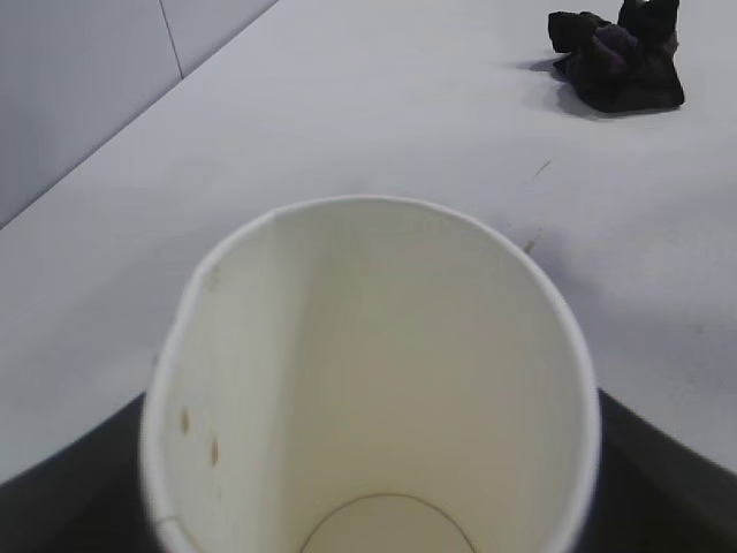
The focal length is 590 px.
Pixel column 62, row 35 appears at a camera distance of 321 millimetres.
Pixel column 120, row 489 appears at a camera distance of 76 millimetres.
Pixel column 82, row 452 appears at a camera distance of 84 millimetres.
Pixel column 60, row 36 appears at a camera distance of 321 millimetres.
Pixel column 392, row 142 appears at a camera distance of 347 millimetres.
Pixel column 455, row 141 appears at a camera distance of 343 millimetres.
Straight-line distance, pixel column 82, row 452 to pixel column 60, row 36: 306 millimetres.
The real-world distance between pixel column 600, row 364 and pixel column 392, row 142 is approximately 175 millimetres.
